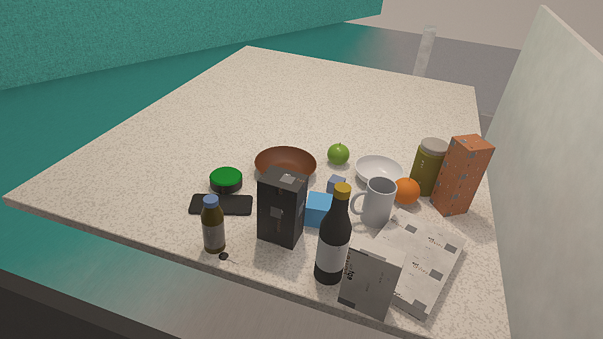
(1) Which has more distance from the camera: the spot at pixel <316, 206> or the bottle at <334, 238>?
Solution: spot at pixel <316, 206>
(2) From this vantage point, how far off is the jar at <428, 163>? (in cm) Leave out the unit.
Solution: 94.8
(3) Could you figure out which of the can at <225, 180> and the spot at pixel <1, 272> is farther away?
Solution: can at <225, 180>
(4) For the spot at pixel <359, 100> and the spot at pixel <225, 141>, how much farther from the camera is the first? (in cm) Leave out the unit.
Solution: 32.9
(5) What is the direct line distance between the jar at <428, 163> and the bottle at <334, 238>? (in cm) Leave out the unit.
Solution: 40.7
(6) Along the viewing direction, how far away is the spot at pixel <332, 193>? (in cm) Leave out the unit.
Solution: 99.0
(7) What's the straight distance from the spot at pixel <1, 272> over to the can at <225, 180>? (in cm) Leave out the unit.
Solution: 52.4
